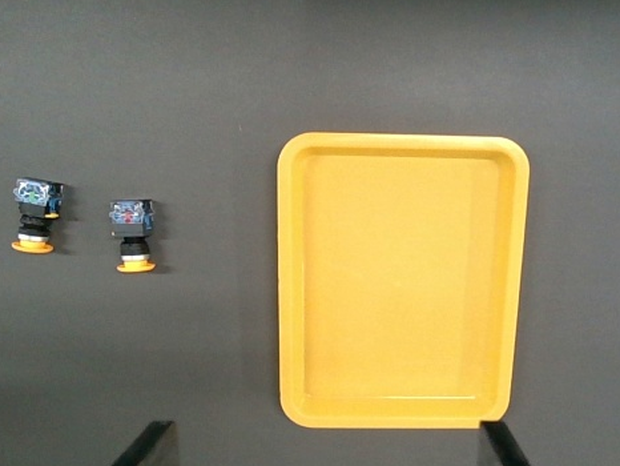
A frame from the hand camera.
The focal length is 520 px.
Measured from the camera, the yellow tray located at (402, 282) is 58.4 centimeters away.
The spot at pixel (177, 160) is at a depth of 58.3 centimeters.
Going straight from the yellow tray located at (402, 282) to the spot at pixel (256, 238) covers 17.4 centimeters.
